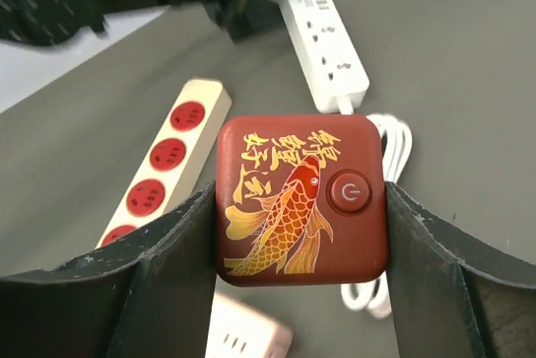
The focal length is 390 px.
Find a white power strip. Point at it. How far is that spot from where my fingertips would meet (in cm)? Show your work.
Where the fingertips would meet: at (304, 190), depth ≈ 14.9 cm
White power strip: at (332, 68), depth ≈ 37.3 cm
Forward = object depth - fingertip depth = 37.3 - 14.9 = 22.4 cm
Right of the fingertips ≈ 2.1 cm
Down from the fingertips ≈ -8.7 cm
Total distance = √(forward² + right² + down²) = √(22.4² + 2.1² + (-8.7)²) = 24.1 cm
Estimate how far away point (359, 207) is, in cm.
12.0
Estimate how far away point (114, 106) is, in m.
0.448
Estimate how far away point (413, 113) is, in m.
0.378
